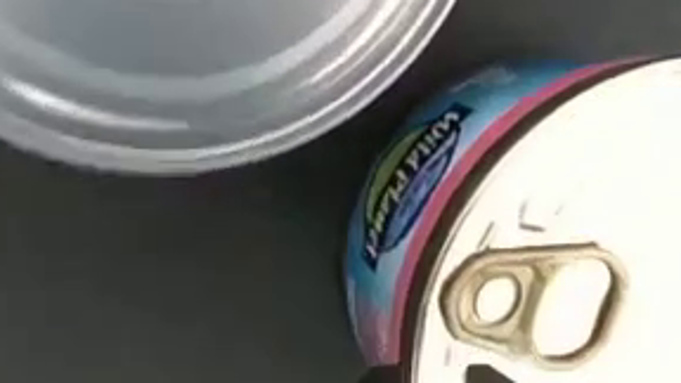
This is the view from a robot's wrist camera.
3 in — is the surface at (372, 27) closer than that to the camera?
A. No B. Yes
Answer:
A. No
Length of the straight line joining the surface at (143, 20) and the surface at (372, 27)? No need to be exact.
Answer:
1 in
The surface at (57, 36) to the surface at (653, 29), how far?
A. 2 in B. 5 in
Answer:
B. 5 in
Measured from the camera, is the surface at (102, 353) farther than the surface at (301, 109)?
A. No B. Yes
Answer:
B. Yes
